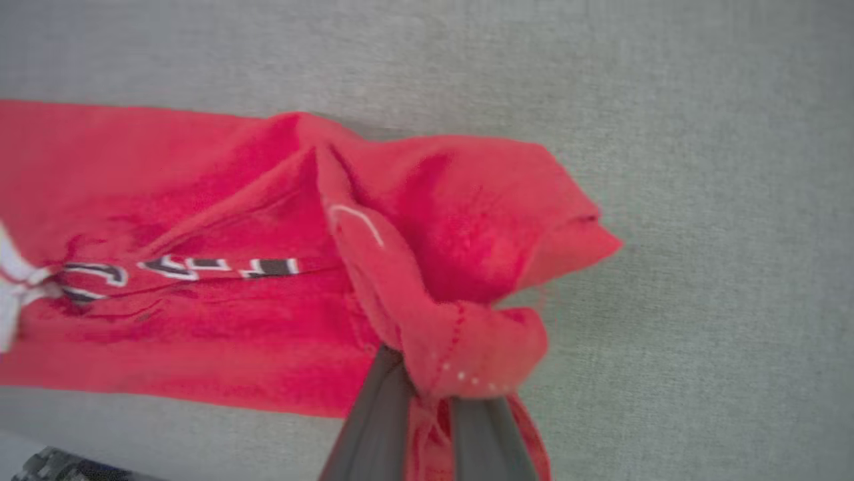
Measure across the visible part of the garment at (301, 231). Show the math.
Real size ~ 13.7 cm
Opposite edges: (279, 410), (316, 117)
Size in pixels = sqrt((316 - 279)**2 + (410 - 117)**2) = 295 px
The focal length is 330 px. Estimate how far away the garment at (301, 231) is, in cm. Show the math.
Distance from the camera = focal length * real size / size in pixels = 330 * 13.7 / 295 = 15.3 cm
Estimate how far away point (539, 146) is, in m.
0.15
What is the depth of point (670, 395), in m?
0.15
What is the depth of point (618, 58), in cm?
14.8
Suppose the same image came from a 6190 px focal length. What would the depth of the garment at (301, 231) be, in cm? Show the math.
Distance from the camera = focal length * real size / size in pixels = 6190 * 13.7 / 295 = 287.5 cm
